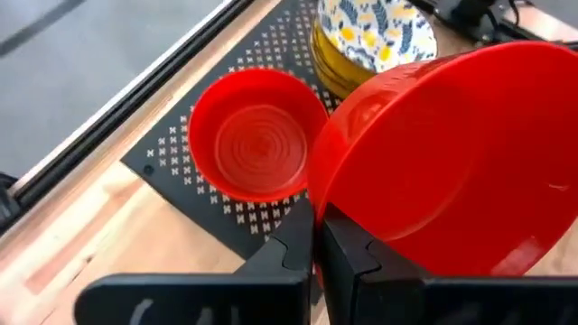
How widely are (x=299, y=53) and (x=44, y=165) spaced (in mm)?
383

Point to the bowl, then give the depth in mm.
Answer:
(452, 162), 150 mm

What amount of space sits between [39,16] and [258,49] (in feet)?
5.977

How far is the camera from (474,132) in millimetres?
143

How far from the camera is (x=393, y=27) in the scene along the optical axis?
310 millimetres

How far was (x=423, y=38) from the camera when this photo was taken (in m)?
0.294

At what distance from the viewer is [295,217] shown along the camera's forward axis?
0.088 m

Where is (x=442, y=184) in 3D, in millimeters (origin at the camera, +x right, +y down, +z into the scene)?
(80, 10, 155)

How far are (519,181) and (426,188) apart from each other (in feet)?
0.140

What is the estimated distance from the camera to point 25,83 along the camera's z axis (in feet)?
4.505

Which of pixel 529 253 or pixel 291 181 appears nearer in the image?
pixel 529 253

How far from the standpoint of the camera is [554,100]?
4.73 inches

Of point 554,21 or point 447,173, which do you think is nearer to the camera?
point 447,173

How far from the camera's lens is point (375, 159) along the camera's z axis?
0.458ft

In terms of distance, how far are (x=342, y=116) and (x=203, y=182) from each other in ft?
0.701

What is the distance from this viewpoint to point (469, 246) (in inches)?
5.95

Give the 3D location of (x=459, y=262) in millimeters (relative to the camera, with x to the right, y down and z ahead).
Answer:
(87, 50, 149)
